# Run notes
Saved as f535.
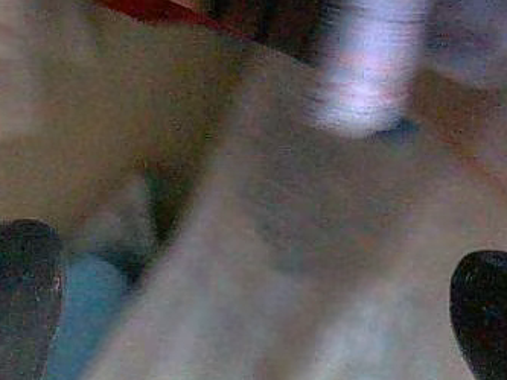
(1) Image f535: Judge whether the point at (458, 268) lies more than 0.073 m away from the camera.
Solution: Yes.
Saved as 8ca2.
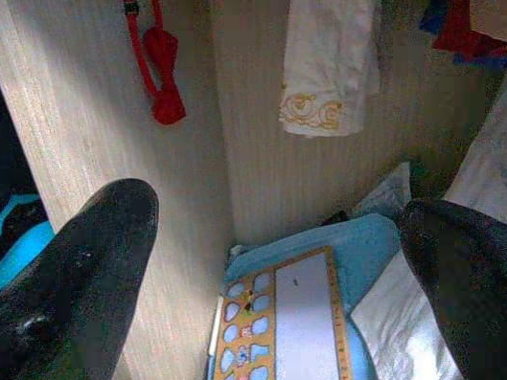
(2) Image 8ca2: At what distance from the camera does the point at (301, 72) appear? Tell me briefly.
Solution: Depth: 0.373 m.
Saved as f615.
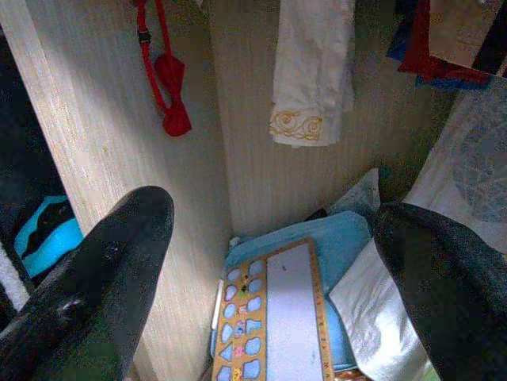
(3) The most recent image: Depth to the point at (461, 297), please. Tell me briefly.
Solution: I'd say 0.065 m.
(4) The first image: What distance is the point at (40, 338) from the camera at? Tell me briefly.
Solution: 0.089 m from the camera.
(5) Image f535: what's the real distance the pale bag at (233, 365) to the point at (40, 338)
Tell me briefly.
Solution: Approximately 0.329 m.
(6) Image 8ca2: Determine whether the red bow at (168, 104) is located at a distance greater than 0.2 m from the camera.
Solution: Yes.
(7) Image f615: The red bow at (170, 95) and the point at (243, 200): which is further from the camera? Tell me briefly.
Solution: I'd go with the point at (243, 200).
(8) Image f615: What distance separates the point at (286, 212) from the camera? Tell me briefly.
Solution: Looks like 0.660 m.
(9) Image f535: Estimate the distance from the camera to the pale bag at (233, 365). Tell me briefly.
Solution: Approximately 0.403 m.
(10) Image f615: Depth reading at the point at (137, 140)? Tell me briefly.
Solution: Maybe 0.334 m.
